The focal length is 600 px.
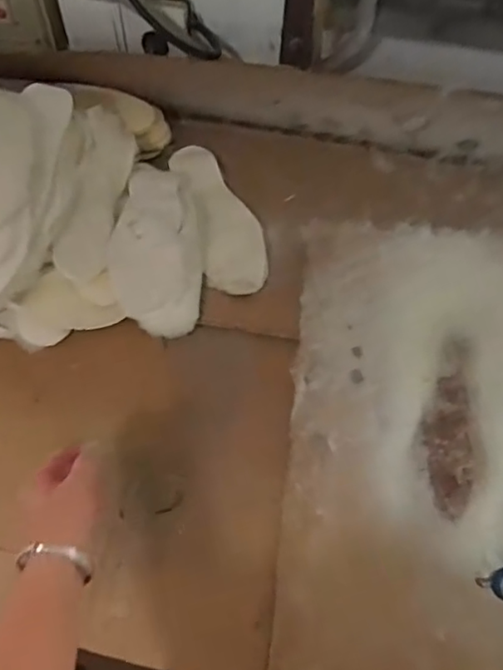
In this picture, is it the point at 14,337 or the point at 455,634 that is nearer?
the point at 455,634

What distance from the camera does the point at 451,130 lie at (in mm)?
844

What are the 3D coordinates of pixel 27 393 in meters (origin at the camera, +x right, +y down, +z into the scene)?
(-0.266, 0.070, 0.698)

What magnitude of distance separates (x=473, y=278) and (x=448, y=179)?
23.0cm

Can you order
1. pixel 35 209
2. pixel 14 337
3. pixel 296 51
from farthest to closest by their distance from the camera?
pixel 296 51, pixel 14 337, pixel 35 209

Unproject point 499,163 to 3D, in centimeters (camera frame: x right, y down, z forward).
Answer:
(35.2, -24.4, 87.4)

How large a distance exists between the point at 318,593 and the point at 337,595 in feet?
0.063

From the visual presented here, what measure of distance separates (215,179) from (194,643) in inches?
23.29

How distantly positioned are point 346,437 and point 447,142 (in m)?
0.473

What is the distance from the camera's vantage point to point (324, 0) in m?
0.741

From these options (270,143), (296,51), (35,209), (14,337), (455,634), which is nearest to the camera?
(455,634)

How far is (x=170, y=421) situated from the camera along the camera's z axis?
679 millimetres

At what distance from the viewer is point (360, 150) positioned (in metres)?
0.924

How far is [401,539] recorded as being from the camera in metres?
0.613

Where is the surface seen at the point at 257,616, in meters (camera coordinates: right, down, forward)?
(0.006, 0.279, 0.582)

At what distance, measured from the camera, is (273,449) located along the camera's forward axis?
2.136ft

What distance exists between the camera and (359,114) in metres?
0.862

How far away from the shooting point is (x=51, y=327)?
71.5cm

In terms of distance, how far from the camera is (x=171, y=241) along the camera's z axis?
2.398ft

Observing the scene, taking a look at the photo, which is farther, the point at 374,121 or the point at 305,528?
the point at 374,121

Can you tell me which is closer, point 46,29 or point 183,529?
point 183,529

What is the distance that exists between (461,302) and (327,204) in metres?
0.235

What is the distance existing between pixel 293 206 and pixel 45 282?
1.167 feet
